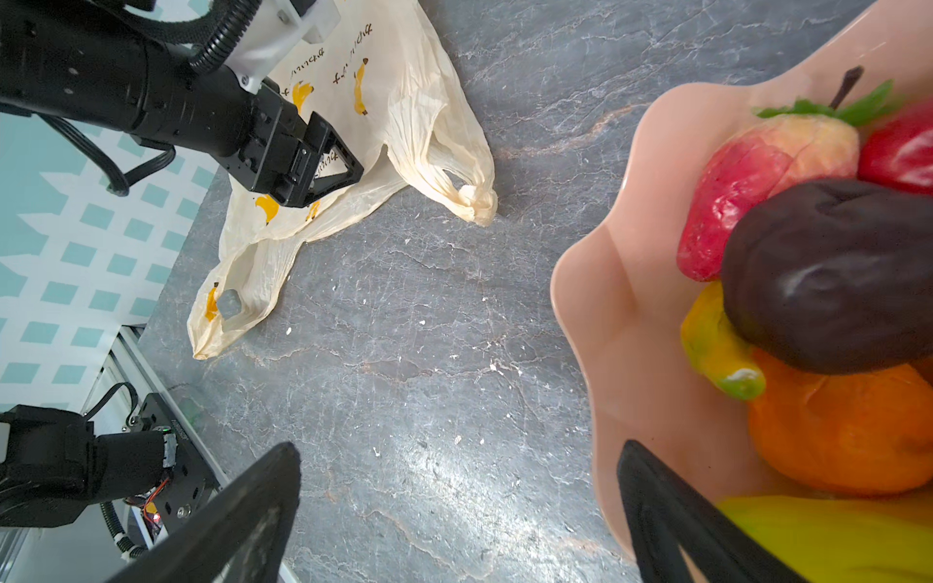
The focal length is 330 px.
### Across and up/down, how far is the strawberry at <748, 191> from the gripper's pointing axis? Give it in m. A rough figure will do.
right: 0.12 meters and up: 0.06 meters

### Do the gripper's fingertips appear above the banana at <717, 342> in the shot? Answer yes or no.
no

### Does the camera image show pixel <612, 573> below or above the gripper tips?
below

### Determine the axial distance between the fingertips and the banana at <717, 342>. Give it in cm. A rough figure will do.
approximately 5 centimeters

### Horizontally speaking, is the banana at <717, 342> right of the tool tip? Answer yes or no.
yes

